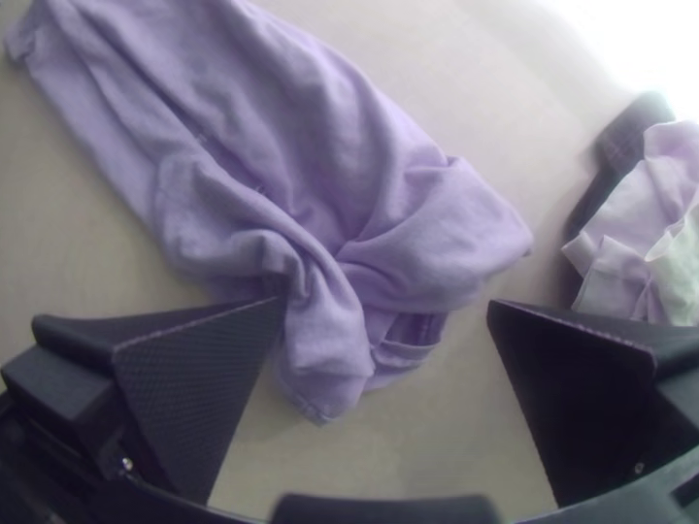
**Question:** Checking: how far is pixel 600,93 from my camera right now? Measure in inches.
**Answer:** 8.6 in

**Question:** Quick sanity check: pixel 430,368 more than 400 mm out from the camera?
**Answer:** No

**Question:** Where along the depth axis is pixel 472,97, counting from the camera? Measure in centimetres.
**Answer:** 21.6 cm

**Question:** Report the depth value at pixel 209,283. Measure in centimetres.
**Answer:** 21.7 cm

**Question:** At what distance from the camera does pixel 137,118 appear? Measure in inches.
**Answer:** 8.1 in

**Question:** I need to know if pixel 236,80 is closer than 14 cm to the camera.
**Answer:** No

